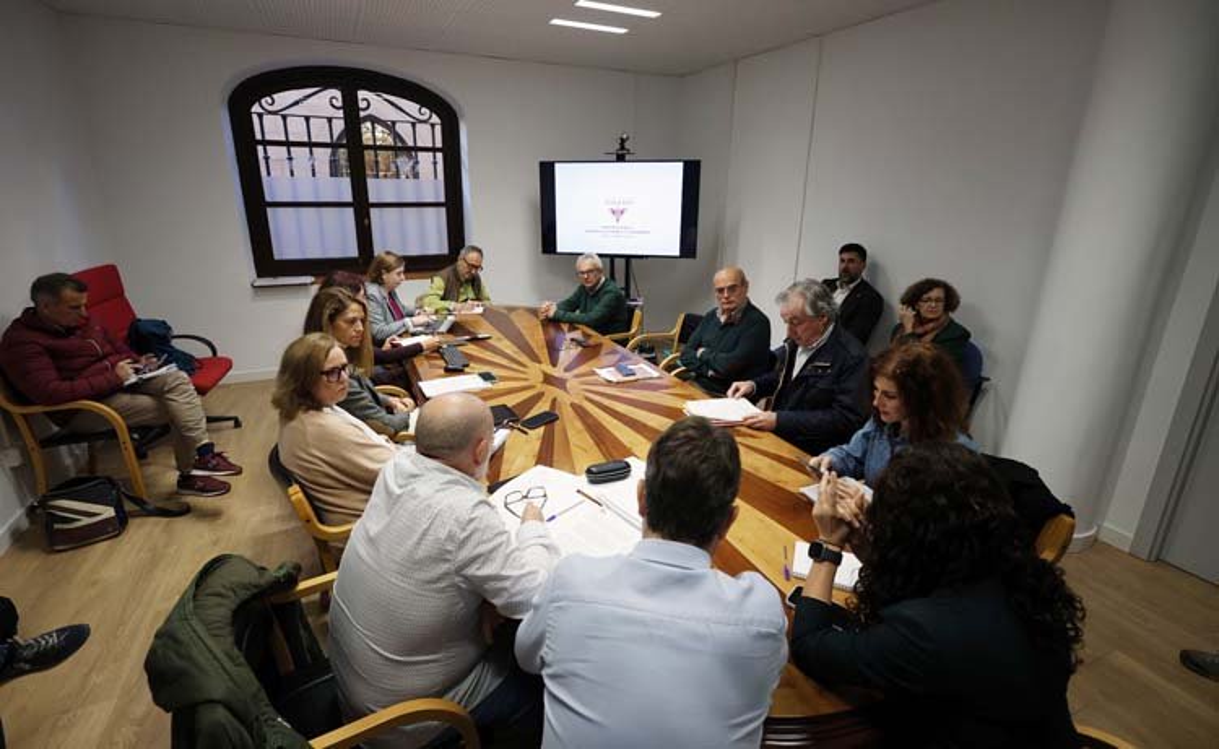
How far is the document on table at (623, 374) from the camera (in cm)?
289.8
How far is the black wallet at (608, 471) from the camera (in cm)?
175.8
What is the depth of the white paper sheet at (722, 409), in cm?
237.1
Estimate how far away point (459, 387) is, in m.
2.667
